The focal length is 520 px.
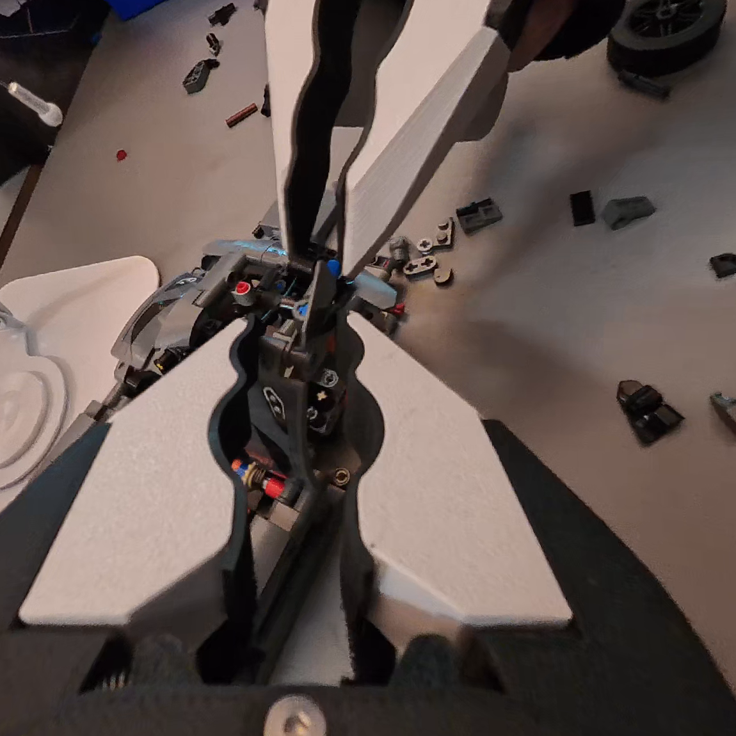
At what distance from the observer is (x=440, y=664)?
0.059 metres

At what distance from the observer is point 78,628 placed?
0.187ft

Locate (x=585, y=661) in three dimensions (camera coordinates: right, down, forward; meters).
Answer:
(0.023, 0.033, 0.062)

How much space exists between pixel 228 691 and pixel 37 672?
22 millimetres

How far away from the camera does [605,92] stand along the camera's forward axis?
263mm

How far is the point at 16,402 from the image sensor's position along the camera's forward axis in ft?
0.932

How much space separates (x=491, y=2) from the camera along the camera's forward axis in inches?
4.43

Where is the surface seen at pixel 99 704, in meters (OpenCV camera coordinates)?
(-0.027, 0.033, 0.047)

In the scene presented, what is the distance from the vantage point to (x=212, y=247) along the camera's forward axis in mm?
248

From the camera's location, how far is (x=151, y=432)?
0.283 feet

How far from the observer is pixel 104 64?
0.457 meters

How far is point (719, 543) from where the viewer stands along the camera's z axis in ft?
0.578

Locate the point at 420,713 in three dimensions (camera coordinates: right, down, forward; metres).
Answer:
(0.004, 0.034, 0.051)
